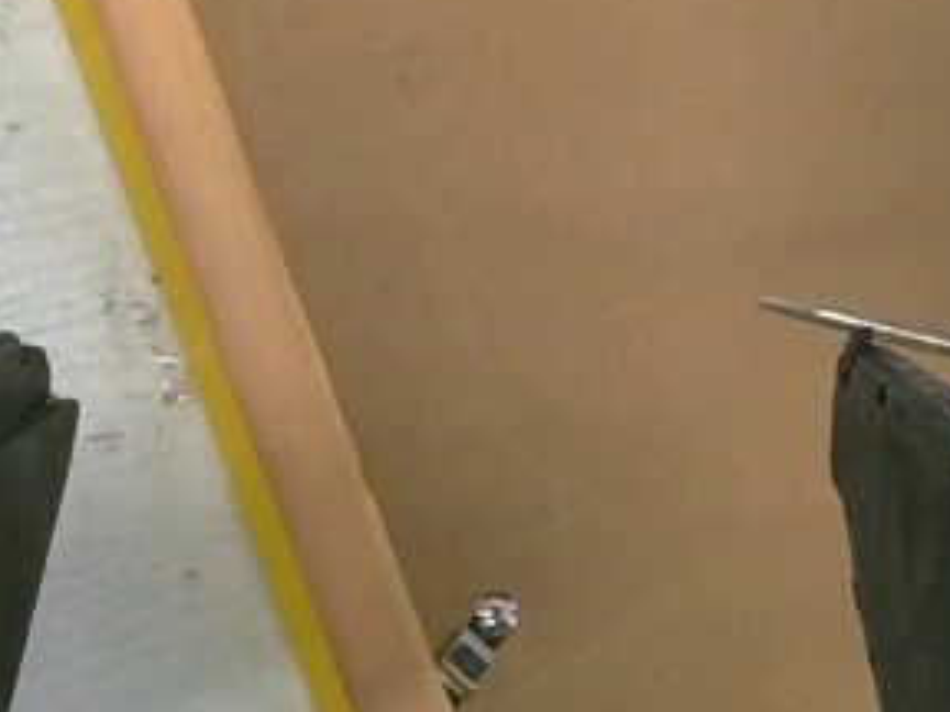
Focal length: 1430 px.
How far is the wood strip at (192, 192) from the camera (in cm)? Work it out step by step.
Actual size ≈ 1.8 cm
Edge pixels: (141, 212), (249, 172)
Apparent size = √((249 - 141)² + (212 - 172)²) = 115 px
Distance = focal length × actual size / apparent size = 1430 × 1.8 / 115 = 22.4 cm
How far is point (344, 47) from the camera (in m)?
0.245
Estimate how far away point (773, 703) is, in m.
0.254
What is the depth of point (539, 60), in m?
0.260
